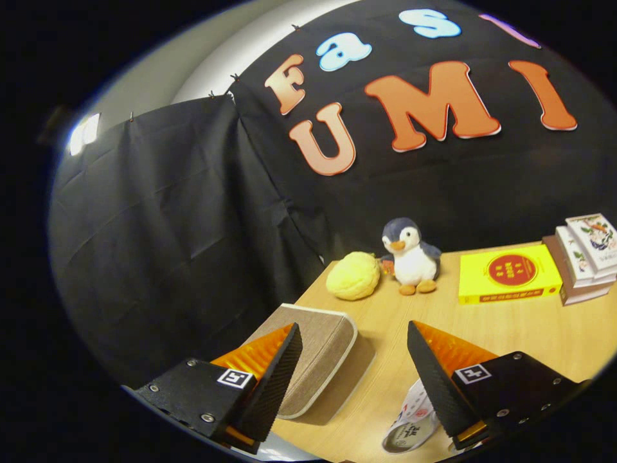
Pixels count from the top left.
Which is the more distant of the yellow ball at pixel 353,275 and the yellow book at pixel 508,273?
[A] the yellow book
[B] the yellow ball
[B] the yellow ball
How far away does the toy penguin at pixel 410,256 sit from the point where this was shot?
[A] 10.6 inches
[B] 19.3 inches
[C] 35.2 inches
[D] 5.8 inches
[B] 19.3 inches
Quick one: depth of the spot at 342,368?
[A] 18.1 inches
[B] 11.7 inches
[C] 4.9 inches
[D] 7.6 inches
[B] 11.7 inches
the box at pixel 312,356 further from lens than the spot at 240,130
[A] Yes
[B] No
[B] No
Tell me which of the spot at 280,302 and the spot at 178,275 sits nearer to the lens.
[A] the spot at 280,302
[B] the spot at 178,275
[B] the spot at 178,275
